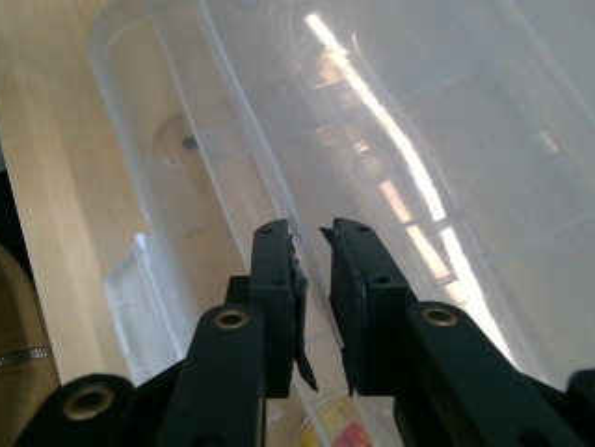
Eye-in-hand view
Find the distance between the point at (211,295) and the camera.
Looks like 0.239 m.

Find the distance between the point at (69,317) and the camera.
Looks like 0.251 m.

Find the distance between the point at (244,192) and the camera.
Looks like 0.257 m.

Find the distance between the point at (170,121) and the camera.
Looks like 0.285 m.

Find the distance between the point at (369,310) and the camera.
Looks like 0.077 m.

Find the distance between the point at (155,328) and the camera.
Looks like 0.192 m.

